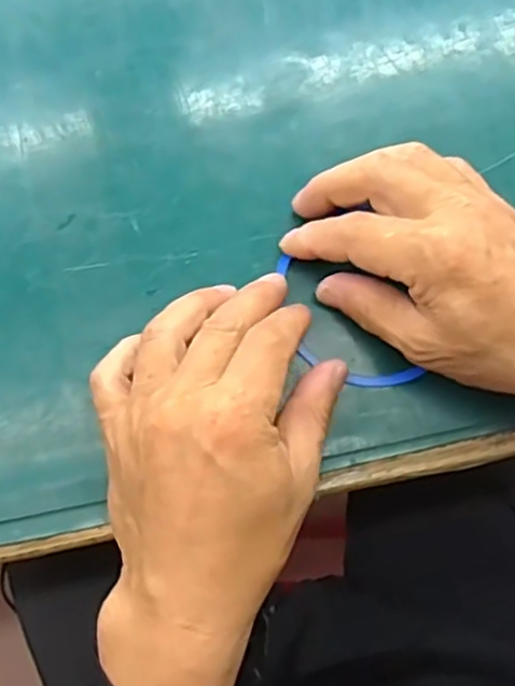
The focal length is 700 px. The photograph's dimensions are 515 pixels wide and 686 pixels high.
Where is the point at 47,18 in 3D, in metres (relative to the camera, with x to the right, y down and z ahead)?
(-0.114, -0.177, 0.368)

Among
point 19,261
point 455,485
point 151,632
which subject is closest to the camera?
point 151,632

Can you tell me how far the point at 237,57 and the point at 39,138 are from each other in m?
0.114

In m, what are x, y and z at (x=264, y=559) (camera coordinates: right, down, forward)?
(0.002, 0.086, 0.284)

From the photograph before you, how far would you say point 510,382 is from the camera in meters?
0.301

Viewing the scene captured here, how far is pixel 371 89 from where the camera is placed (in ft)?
1.210

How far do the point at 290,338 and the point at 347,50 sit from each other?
6.79 inches

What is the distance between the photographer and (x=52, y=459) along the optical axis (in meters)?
0.329

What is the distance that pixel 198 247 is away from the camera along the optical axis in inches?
13.80

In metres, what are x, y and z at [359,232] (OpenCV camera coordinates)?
(0.044, -0.048, 0.303)

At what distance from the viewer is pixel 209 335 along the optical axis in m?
0.301

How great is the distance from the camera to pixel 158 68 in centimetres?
36.7

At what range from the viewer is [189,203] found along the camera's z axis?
35.5cm

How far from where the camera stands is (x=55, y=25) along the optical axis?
0.368 metres

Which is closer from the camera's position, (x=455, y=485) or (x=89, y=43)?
(x=89, y=43)

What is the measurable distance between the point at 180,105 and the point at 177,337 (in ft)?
0.445

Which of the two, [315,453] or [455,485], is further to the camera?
[455,485]

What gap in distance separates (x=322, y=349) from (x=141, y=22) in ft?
0.669

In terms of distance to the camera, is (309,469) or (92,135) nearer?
(309,469)

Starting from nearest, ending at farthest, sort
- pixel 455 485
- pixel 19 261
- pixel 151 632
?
1. pixel 151 632
2. pixel 19 261
3. pixel 455 485

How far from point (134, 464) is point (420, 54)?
0.858 feet

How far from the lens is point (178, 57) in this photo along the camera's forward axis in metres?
0.369

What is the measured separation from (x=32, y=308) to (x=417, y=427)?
197mm
